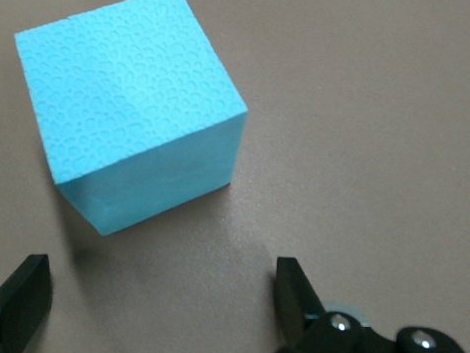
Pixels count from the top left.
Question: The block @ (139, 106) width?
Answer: Somewhere near 6.0 centimetres.

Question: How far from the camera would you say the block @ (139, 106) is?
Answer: Roughly 11.8 centimetres from the viewpoint.

